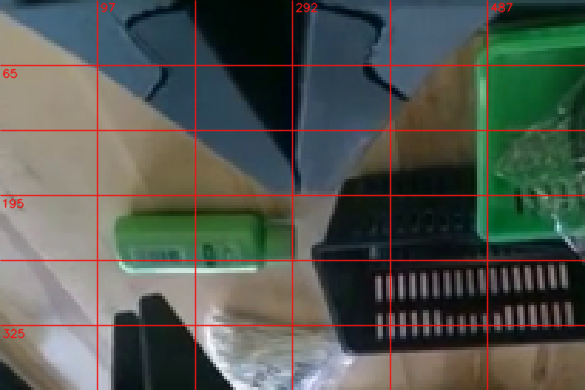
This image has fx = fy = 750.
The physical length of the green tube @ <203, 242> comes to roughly 10.0 cm.
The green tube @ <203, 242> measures 3.3 cm across.
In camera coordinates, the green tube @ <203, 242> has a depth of 40.7 cm.
